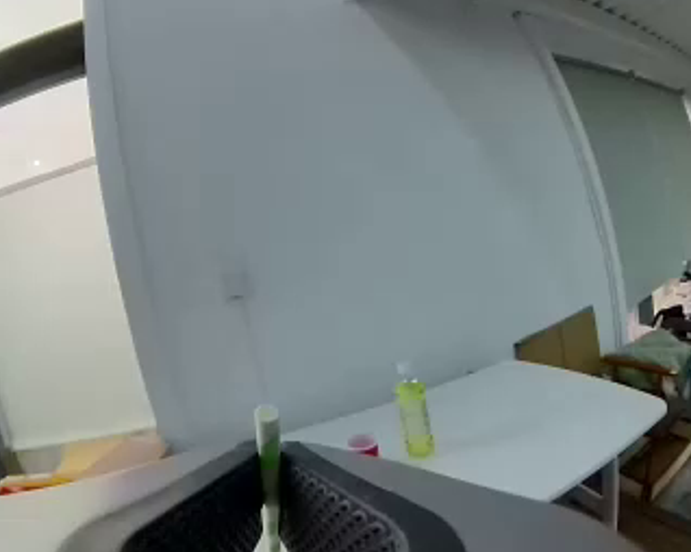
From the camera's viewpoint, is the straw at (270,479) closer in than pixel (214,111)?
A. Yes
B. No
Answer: A
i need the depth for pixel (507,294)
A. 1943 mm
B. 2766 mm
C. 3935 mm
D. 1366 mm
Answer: D
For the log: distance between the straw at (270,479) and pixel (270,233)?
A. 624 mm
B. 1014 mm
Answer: B
